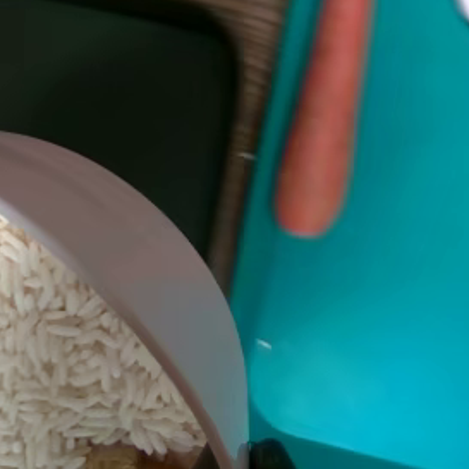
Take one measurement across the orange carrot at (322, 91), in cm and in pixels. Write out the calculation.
Real size: about 2.1 cm
Edge pixels: (303, 88), (357, 99)
Size in the image = sqrt((357 - 303)^2 + (99 - 88)^2) = 55 px
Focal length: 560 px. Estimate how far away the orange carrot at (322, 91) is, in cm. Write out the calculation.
Depth = focal length * real size / size in the image = 560 * 2.1 / 55 = 21.4 cm
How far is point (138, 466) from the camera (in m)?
0.109
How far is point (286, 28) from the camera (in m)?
0.218
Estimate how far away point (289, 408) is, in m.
0.294
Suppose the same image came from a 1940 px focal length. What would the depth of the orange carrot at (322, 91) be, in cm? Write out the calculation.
Depth = focal length * real size / size in the image = 1940 * 2.1 / 55 = 74.1 cm
